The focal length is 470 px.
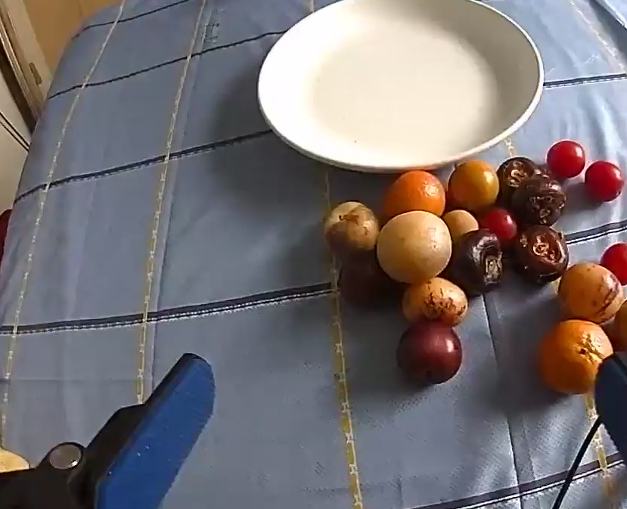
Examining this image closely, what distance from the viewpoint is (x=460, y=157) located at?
317 millimetres

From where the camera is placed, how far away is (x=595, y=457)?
9.13 inches

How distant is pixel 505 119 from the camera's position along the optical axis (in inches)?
13.72

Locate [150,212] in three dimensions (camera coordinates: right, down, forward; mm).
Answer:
(-152, -37, 412)

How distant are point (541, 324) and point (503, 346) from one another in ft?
0.102

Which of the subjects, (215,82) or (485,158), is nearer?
(485,158)

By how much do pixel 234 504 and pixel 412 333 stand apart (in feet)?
0.547

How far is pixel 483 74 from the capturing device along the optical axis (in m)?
0.393

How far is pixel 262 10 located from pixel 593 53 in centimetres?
40.4

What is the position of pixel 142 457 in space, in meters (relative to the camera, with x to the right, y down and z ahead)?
(-0.036, 0.041, 0.084)

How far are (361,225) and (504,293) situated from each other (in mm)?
110

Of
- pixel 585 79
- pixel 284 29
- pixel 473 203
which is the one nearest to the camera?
pixel 473 203

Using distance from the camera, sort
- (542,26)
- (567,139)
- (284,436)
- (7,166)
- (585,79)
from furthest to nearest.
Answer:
(7,166), (542,26), (585,79), (567,139), (284,436)

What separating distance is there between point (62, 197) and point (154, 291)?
0.181 m

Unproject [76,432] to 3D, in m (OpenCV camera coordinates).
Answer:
(-0.199, 0.143, 0.324)

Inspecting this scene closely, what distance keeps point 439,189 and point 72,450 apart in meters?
0.283

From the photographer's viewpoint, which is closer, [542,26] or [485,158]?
[485,158]

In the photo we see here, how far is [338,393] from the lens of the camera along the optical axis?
29.9 cm

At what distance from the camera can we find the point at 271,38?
50.2cm

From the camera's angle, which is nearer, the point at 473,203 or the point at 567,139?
the point at 473,203

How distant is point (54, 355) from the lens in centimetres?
36.1

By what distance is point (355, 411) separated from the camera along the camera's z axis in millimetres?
291

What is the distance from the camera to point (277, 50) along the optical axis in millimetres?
427
